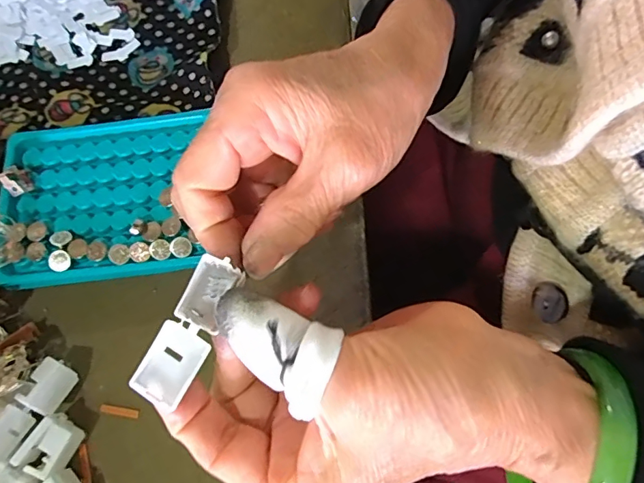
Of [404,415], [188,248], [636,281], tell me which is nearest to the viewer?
[404,415]

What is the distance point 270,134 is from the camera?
0.172m

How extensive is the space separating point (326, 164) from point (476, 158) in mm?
171

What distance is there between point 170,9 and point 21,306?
21.7 centimetres

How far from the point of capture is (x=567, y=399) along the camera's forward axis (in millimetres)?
169

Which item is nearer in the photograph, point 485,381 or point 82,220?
point 485,381

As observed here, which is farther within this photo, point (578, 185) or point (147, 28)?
point (147, 28)

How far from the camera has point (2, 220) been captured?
0.871ft

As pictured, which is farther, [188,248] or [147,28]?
[147,28]

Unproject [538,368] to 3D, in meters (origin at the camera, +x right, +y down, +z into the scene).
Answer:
(0.079, 0.046, 0.173)

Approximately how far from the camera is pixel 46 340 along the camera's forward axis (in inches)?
10.75

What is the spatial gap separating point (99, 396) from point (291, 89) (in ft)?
0.656

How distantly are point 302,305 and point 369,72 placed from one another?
0.094 meters

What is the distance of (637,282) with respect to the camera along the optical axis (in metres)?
0.205

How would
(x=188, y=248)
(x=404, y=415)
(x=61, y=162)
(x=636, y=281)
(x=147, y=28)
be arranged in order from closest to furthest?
(x=404, y=415) < (x=636, y=281) < (x=188, y=248) < (x=61, y=162) < (x=147, y=28)

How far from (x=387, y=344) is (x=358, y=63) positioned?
4.13 inches

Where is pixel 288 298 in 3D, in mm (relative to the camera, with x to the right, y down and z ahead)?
(-14, 23, 194)

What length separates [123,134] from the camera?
0.957 feet

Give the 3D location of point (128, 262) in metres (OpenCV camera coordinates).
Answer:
(-0.107, 0.012, 0.264)

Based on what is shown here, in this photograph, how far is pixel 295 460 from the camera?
164mm

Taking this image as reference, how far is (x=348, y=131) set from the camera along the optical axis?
0.172 m

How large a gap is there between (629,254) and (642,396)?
6.1 centimetres

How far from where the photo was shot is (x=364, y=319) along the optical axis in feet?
0.853
